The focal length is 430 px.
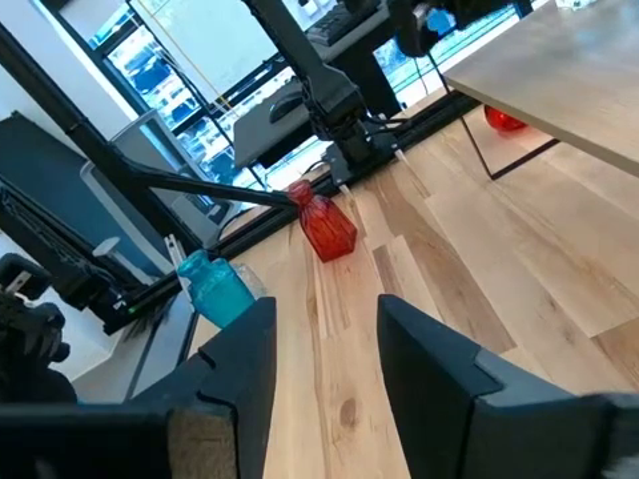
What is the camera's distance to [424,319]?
9.0 cm

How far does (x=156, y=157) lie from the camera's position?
2.02 meters

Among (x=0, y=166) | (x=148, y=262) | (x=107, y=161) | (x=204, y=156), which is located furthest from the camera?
(x=204, y=156)

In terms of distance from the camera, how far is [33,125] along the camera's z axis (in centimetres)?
332.0

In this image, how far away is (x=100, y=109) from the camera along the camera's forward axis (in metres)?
3.36

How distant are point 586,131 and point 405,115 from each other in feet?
2.04

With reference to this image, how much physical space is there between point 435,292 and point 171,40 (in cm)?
324.4

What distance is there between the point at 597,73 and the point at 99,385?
3.32 meters

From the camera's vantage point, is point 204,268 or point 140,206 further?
point 140,206

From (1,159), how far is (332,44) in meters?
2.81

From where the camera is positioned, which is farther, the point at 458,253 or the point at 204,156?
the point at 204,156

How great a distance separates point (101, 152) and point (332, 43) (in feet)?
2.15

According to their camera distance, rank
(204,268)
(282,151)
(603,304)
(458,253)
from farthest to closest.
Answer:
(282,151), (204,268), (458,253), (603,304)

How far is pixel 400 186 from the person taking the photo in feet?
2.15

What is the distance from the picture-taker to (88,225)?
2.97 metres

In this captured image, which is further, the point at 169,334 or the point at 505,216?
the point at 169,334

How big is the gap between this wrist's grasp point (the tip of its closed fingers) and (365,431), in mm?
297

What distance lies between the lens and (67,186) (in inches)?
121.33

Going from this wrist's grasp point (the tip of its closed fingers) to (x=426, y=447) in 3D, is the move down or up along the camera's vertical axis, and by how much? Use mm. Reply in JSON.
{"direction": "down", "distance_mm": 18}

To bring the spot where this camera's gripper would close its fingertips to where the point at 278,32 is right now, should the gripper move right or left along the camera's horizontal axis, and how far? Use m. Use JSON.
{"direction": "left", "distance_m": 0.063}

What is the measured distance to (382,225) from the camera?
60.1cm

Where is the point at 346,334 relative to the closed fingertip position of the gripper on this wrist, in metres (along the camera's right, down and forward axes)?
(0.027, 0.085, 0.364)

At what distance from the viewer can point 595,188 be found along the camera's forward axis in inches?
16.96

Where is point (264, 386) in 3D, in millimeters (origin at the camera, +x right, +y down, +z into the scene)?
(-10, 27, 78)

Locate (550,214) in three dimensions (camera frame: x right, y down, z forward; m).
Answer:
(0.224, -0.024, 0.437)

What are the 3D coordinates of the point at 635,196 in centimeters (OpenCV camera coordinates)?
(27.5, -3.8, 39.5)
